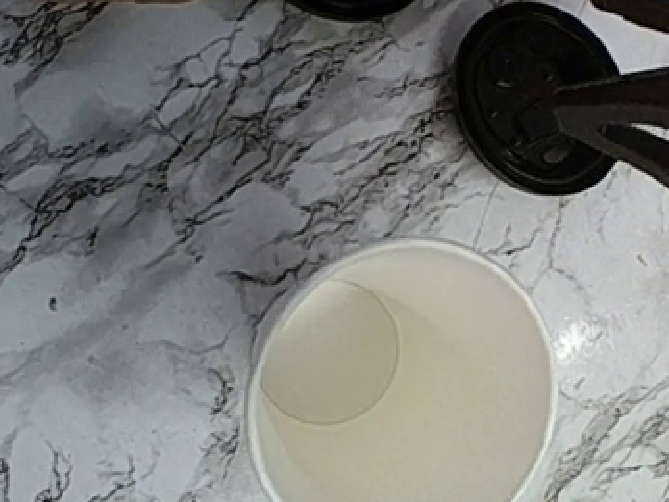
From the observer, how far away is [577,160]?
287 millimetres

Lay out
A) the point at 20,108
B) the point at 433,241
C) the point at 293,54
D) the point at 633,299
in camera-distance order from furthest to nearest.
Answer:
the point at 633,299
the point at 293,54
the point at 20,108
the point at 433,241

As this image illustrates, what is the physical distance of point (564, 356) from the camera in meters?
0.30

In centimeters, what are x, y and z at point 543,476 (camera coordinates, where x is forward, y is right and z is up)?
(29.6, 10.4, -11.0)

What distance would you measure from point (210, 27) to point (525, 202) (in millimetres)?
163

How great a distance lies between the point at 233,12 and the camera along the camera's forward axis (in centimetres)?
26.4

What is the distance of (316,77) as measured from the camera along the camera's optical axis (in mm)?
272

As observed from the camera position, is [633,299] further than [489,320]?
Yes

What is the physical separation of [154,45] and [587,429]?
27.2 cm

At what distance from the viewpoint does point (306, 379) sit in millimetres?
265

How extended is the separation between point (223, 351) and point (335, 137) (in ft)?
0.33

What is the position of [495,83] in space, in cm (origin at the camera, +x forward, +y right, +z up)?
(28.7, 7.5, 7.6)

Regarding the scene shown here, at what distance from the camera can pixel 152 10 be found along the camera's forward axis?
25.6cm

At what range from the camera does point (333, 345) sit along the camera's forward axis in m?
0.27

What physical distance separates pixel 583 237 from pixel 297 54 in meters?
0.16

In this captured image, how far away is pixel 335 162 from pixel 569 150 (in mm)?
114

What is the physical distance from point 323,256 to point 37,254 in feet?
0.39

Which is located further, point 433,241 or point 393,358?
point 393,358

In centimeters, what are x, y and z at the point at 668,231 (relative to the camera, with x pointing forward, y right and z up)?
(31.5, 17.8, 0.8)

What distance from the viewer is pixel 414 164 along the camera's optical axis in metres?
0.28

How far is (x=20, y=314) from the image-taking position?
0.795ft

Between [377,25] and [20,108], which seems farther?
[377,25]

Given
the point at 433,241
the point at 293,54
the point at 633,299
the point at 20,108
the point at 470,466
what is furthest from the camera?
the point at 633,299
